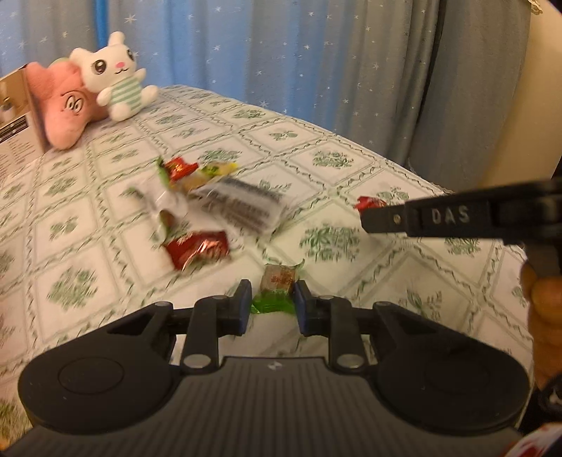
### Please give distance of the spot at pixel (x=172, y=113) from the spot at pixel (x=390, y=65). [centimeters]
~86 centimeters.

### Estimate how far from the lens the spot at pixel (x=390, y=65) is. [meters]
~0.83 meters.

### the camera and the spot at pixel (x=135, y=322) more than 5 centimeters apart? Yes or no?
Yes.

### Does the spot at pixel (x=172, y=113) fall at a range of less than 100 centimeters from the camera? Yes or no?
Yes.

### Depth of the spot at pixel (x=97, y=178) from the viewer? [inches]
~11 inches.

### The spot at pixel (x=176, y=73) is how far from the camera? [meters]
~0.63 meters.

